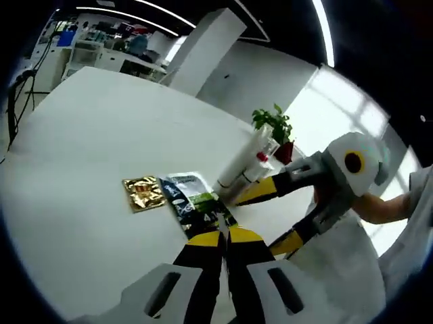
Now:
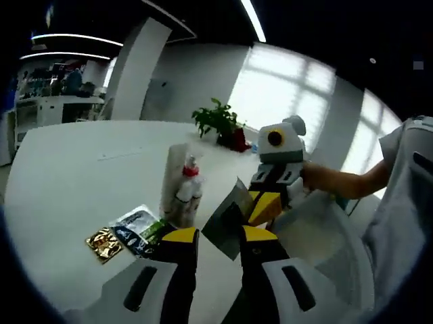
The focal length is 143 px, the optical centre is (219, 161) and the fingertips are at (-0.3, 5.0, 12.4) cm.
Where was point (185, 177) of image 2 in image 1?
[257, 160]
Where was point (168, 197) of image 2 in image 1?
[233, 172]
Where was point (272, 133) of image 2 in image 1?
[351, 155]
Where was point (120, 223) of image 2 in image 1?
[170, 178]
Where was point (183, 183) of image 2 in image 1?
[255, 164]
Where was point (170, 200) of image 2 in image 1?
[235, 176]
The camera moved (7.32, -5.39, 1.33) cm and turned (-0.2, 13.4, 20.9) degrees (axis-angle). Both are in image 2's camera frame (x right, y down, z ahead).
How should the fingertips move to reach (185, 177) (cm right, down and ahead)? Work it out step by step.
Same point in image 1: (257, 160)
Lens distortion: small
Corrected for the turn = (257, 160) rotated by (0.2, -13.4, -20.9) degrees = (221, 152)
Shift in x = 221 - 185 = 36 px
Pixels from centre = 221 - 219 = 2 px
Depth = (focal length * move right - pixels from centre * move ahead) / shift = (143 * 7.32 - 2 * 1.33) / 36 = (1046.76 - 2.66) / 36 = 1044.1 / 36 = 29.0 cm
Right of the camera: about -7.2 cm
Down from the camera: about 3.4 cm
Offset = (right, down, depth) - fingertips = (-7.2, 3.4, 29.0) - (-0.3, 5.0, 12.4) = (-6.9, -1.6, 16.6) cm
Between the fingers? no
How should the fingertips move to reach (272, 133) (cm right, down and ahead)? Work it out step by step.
Same point in image 1: (351, 155)
Lens distortion: too large to triangulate
Depth by eye: about 20.6 cm
Right of the camera: about 8.1 cm
Down from the camera: about -4.3 cm
Offset = (right, down, depth) - fingertips = (8.1, -4.3, 20.6) - (-0.3, 5.0, 12.4) = (8.4, -9.3, 8.2) cm
Between the fingers? no
